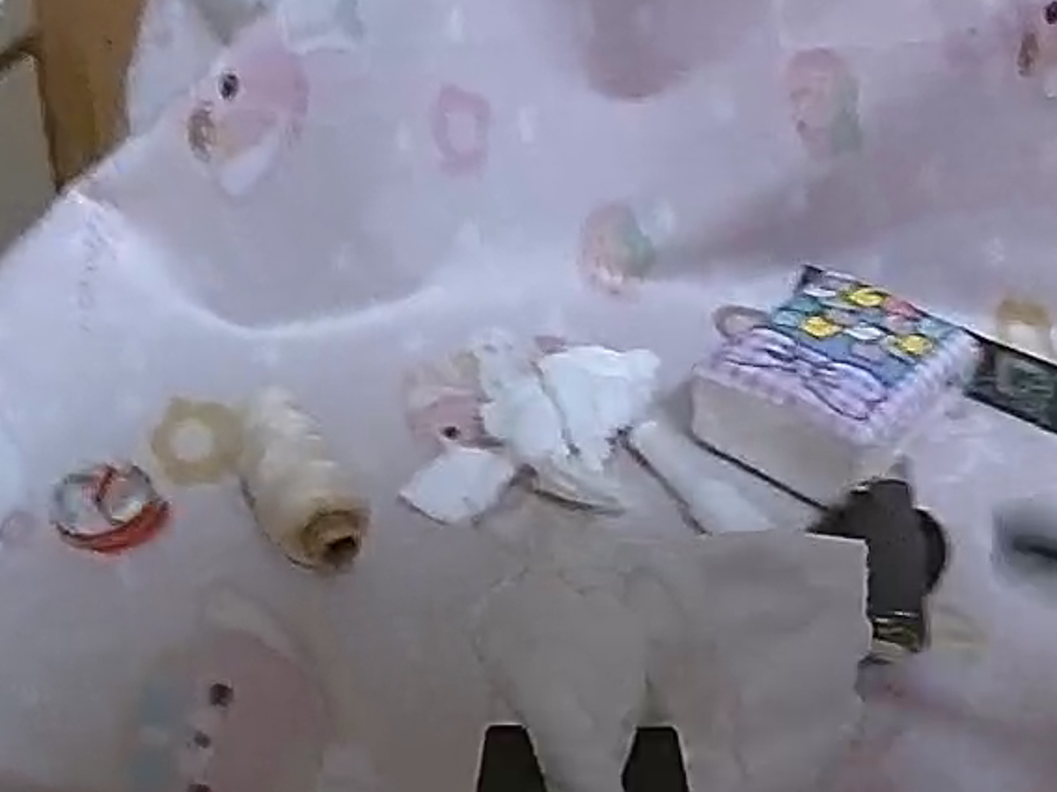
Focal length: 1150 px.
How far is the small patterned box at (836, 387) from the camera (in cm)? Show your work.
Actual size ~ 5.1 cm
Edges: (764, 319), (901, 449)
Size in pixels = sqrt((901 - 764)**2 + (449 - 319)**2) = 189 px
Distance = focal length * actual size / size in pixels = 1150 * 5.1 / 189 = 31.0 cm
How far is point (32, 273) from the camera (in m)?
0.305
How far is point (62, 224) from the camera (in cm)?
31.4
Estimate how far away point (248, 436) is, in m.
0.302
